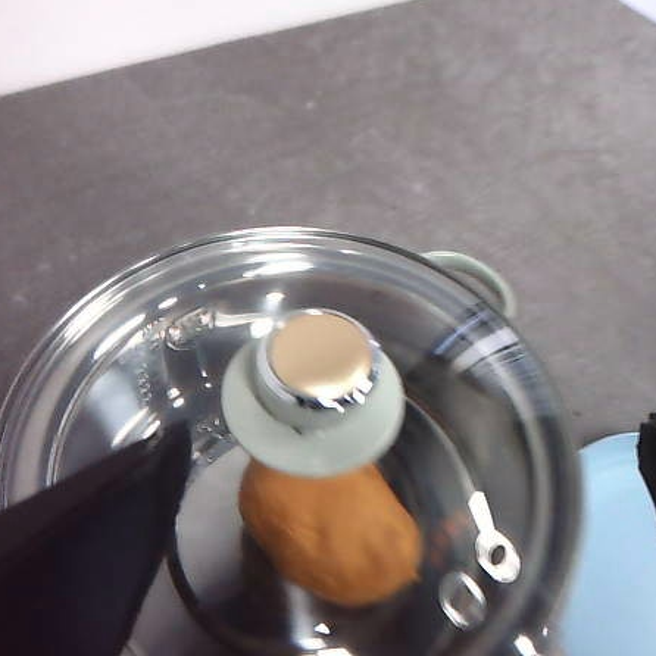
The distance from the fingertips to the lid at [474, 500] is 0.22 metres.
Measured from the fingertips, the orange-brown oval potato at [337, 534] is 0.18 metres away.
